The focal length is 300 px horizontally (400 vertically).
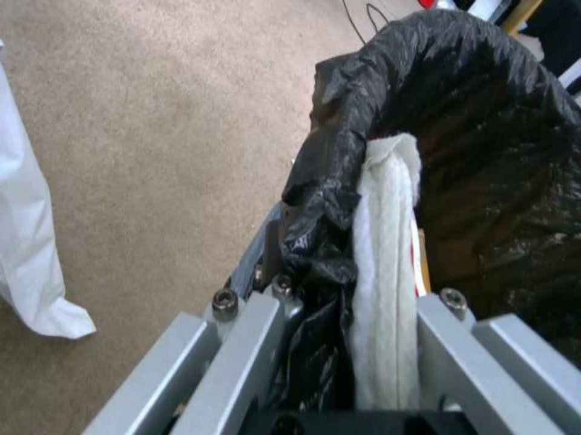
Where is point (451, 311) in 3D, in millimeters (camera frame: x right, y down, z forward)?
(48, 21, 88)

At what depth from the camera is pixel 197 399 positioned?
64 mm

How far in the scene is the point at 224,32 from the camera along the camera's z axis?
85.5 cm

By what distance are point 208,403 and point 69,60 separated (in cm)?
67.9

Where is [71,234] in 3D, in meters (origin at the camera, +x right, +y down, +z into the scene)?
(-0.325, 0.019, 0.426)

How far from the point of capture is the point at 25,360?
0.342 metres

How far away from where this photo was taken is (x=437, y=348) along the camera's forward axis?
77mm

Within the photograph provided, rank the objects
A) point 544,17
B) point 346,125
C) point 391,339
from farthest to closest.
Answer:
point 544,17, point 346,125, point 391,339

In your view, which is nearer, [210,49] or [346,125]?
[346,125]

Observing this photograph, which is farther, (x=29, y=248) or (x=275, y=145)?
(x=275, y=145)

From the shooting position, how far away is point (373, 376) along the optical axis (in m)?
0.088

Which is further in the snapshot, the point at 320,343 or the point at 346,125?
the point at 346,125

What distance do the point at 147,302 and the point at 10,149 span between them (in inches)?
9.11

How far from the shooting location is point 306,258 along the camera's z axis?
0.099 meters

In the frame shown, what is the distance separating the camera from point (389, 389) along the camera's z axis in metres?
0.085

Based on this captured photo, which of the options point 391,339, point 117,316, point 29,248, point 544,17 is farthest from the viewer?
point 544,17

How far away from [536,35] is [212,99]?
15.481 feet

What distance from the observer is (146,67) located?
0.639 m

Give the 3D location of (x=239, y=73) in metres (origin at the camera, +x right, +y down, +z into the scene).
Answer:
(-0.145, -0.298, 0.810)

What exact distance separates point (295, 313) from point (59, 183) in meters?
0.509

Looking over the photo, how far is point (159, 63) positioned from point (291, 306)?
2.322 feet

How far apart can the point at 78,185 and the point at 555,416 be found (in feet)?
1.856

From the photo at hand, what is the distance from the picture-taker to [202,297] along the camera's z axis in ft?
1.607
